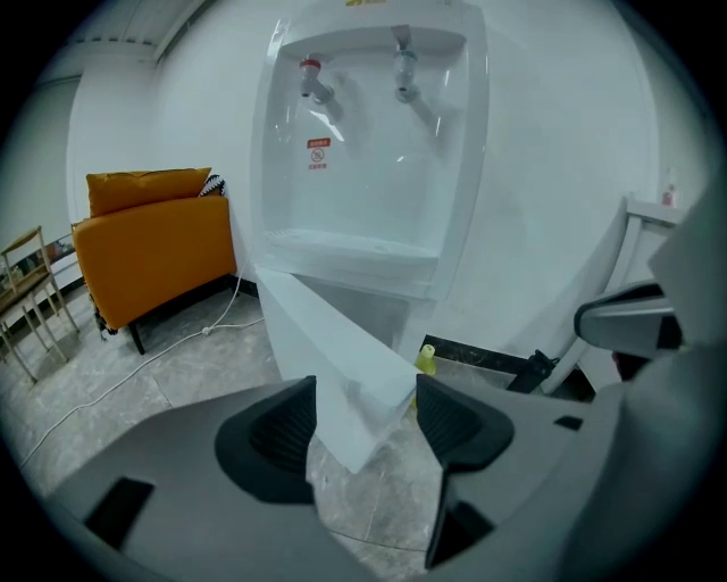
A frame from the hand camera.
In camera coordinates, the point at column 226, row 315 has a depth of 70 cm.
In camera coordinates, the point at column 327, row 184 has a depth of 20 cm.
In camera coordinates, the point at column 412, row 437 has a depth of 37 cm.
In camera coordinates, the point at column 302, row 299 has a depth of 15 cm.
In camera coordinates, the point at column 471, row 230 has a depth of 42 cm.
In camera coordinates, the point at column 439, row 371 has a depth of 58 cm.
